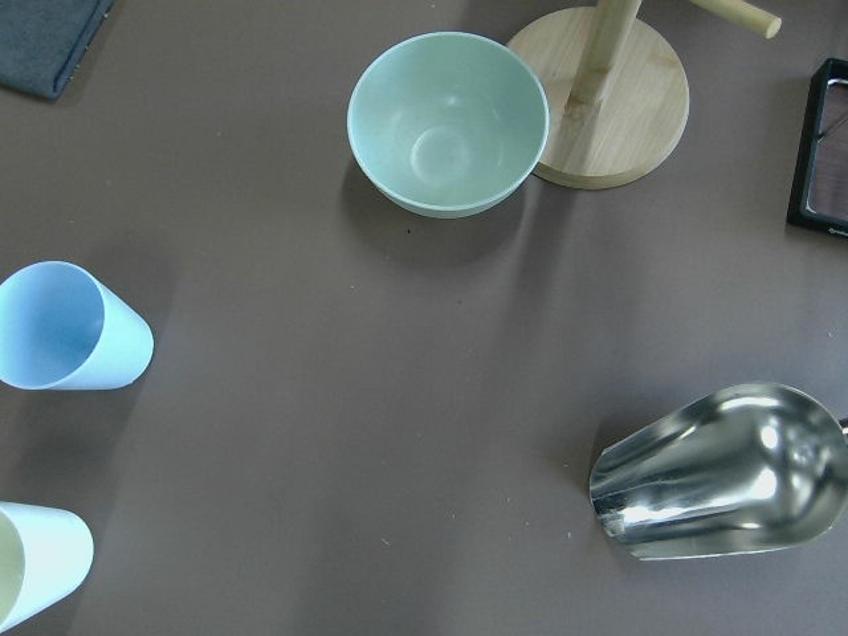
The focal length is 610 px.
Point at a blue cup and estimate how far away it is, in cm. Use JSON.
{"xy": [69, 334], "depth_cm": 42.7}
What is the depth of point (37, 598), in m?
0.340
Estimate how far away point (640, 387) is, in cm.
41.9
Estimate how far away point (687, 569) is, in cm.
39.0
